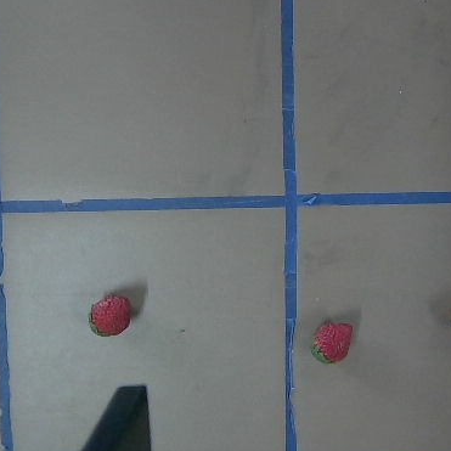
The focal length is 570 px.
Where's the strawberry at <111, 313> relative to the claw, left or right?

Left.

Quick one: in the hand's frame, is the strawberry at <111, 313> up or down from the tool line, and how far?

6.7 cm down.

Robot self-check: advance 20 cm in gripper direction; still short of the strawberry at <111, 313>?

Yep.

